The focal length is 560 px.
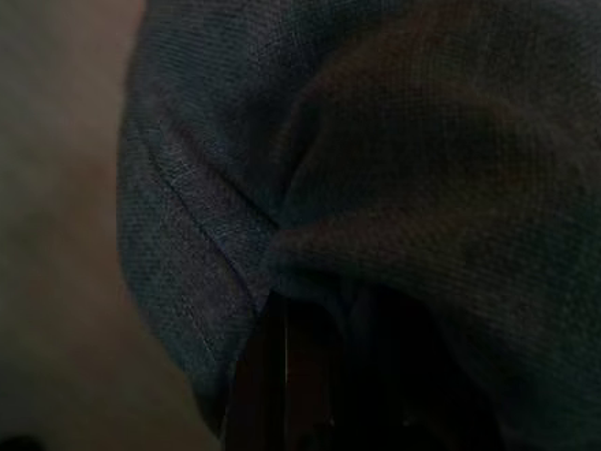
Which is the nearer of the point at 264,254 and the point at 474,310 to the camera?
the point at 474,310

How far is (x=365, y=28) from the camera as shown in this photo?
0.087m

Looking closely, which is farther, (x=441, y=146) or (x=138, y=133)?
(x=138, y=133)

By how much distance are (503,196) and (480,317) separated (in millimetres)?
14

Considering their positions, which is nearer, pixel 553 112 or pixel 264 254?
pixel 553 112

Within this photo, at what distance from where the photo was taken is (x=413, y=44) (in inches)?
2.99

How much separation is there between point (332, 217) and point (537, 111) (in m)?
0.030

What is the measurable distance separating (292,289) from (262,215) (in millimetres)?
20

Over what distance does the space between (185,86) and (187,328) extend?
0.044 metres

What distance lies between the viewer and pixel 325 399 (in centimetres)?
6.9

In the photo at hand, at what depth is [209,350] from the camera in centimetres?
9.6

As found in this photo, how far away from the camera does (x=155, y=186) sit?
102 mm

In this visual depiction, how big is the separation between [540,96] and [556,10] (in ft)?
0.050

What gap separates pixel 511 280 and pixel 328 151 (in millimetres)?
32

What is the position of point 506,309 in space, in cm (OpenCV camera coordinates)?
(2.3, 0.9, 6.2)

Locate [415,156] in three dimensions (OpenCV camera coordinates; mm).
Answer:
(15, -9, 70)

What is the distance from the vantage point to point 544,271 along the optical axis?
6.1 cm

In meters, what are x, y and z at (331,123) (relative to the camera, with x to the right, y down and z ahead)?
(0.004, -0.015, 0.080)

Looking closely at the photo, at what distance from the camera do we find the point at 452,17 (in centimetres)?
7.7

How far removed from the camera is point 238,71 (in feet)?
0.316

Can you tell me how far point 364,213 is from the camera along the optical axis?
2.90 inches
